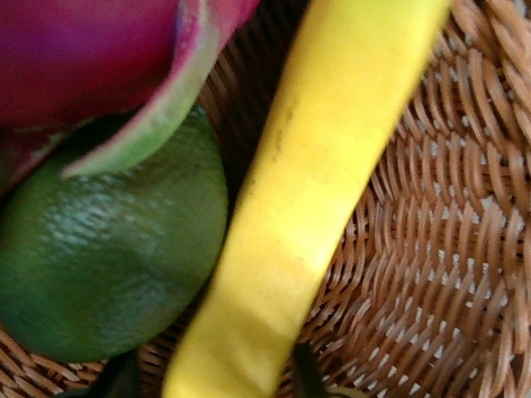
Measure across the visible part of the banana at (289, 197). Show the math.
True span ≈ 3.3 cm
Edges: (245, 179), (347, 222)
Span in the image = √((347 − 245)² + (222 − 179)²) = 111 px
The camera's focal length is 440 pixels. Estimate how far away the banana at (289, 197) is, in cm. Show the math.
Depth = focal length × true span / span in the image = 440 × 3.3 / 111 = 13.1 cm
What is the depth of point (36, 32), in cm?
7.8
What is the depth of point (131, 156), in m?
0.093
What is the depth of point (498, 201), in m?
0.119
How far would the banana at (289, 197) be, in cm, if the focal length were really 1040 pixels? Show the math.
Depth = focal length × true span / span in the image = 1040 × 3.3 / 111 = 30.9 cm
